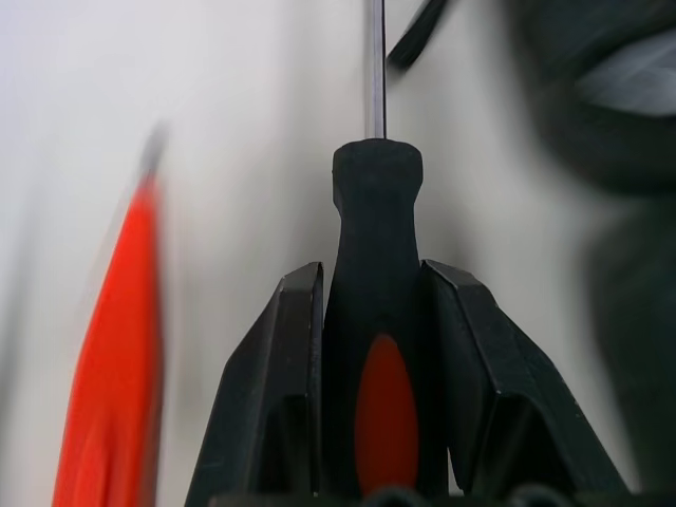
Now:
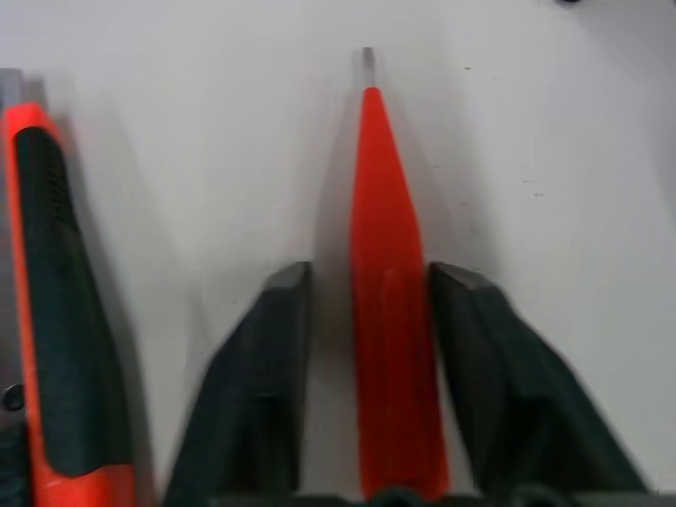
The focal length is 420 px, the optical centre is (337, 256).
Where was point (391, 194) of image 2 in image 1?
[135, 306]
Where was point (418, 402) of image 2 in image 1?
moved
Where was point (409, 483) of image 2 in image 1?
on the gripper
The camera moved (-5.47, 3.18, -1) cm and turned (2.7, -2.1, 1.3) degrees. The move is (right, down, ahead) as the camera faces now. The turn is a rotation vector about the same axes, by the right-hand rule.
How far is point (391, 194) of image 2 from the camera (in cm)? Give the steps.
Same point in image 1: (135, 306)
Lens distortion: small
Corrected for the turn = (135, 306) rotated by (-2.7, 2.1, -1.3) degrees = (154, 330)
Shift in x = 154 − 391 = -237 px
Pixels from centre = 154 − 337 = -183 px
Depth = (focal length × move right − pixels from centre × move ahead) / shift = (420 × (-5.47) − (-183) × (-1)) / (-237) = (-2297.4 − 183) / (-237) = -2480.4 / (-237) = 10.5 cm
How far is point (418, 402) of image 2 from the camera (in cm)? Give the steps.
Same point in image 1: it moved, so can't triangulate
Depth by eye ≈ 8.6 cm
